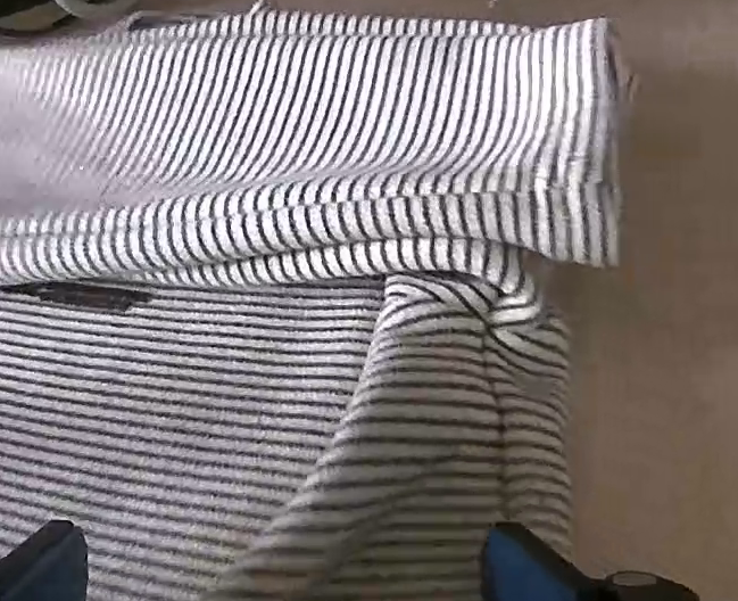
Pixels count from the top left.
Looking at this photo, what's the depth of the spot at pixel (480, 44), in mm? Answer: 236 mm.
Looking at this photo, what's the depth of the spot at pixel (74, 2), in mm? Answer: 362 mm.
Looking at this photo, what's the depth of the spot at pixel (421, 318), in mm? Answer: 191 mm.
Looking at this photo, what's the depth of the spot at pixel (218, 164), in mm? Answer: 236 mm.
Looking at this photo, what's the depth of the spot at pixel (448, 450), in mm? Answer: 178 mm.
Looking at this photo, what's the depth of the spot at pixel (469, 39), in mm? Answer: 240 mm.
